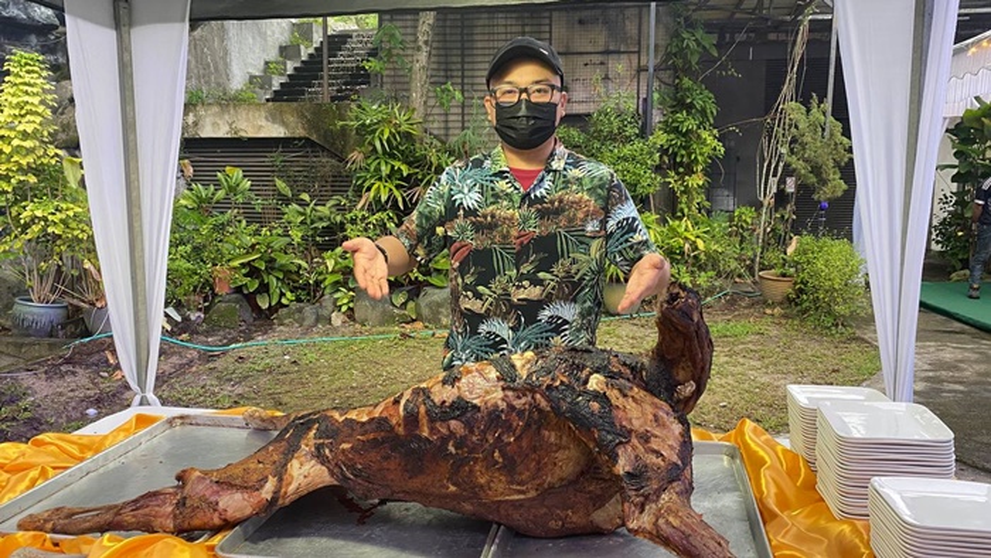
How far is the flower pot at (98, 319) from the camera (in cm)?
652.7
